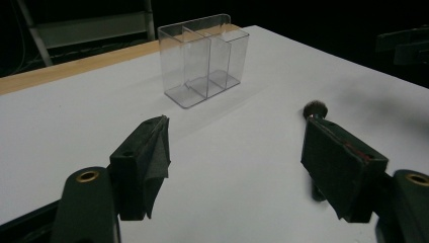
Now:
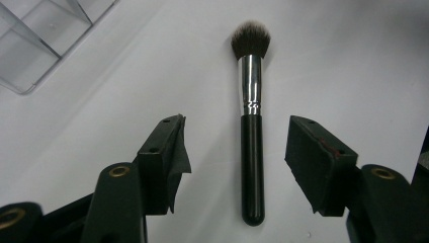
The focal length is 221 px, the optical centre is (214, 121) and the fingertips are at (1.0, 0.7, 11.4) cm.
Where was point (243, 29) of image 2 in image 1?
[312, 102]
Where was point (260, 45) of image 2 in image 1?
[322, 110]
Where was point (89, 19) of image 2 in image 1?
[225, 86]
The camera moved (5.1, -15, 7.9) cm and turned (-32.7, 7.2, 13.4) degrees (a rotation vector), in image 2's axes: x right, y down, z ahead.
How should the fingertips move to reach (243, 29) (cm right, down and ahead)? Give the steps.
Same point in image 1: (312, 102)
Lens distortion: small
With the camera's turn undone = (312, 102) rotated by (32.7, -7.2, -13.4) degrees = (277, -70)
Disparity in y = -70 − 29 = -99 px
Pixels from centre = -70 − 121 = -191 px
Depth = (focal length × move down − pixels from centre × move ahead) ÷ disparity = (221 × (-15) − (-191) × 7.9) ÷ (-99) = (-3315 − (-1508.9)) ÷ (-99) = -1806.1 ÷ (-99) = 18.2 cm
Right of the camera = (x − centre x) × depth ÷ focal length = (243 − 214) × 18.2 ÷ 221 = 2.4 cm
Down from the camera = (y − centre y) × depth ÷ focal length = (29 − 121) × 18.2 ÷ 221 = -7.6 cm
Offset = (right, down, depth) − fingertips = (2.4, -7.6, 18.2) − (1.0, 0.7, 11.4) = (1.4, -8.3, 6.8) cm
If I closed now, would that point be between the fingertips? no
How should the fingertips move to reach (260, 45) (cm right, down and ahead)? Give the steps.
Same point in image 1: (322, 110)
Lens distortion: small
With the camera's turn undone = (322, 110) rotated by (32.7, -7.2, -13.4) degrees = (288, -60)
Disparity in y = -60 − 45 = -105 px
Pixels from centre = -60 − 121 = -181 px
Depth = (focal length × move down − pixels from centre × move ahead) ÷ disparity = (221 × (-15) − (-181) × 7.9) ÷ (-105) = (-3315 − (-1429.9)) ÷ (-105) = -1885.1 ÷ (-105) = 18.0 cm
Right of the camera = (x − centre x) × depth ÷ focal length = (260 − 214) × 18.0 ÷ 221 = 3.7 cm
Down from the camera = (y − centre y) × depth ÷ focal length = (45 − 121) × 18.0 ÷ 221 = -6.2 cm
Offset = (right, down, depth) − fingertips = (3.7, -6.2, 18.0) − (1.0, 0.7, 11.4) = (2.7, -6.9, 6.6) cm
If I closed now, would that point be between the fingertips? no
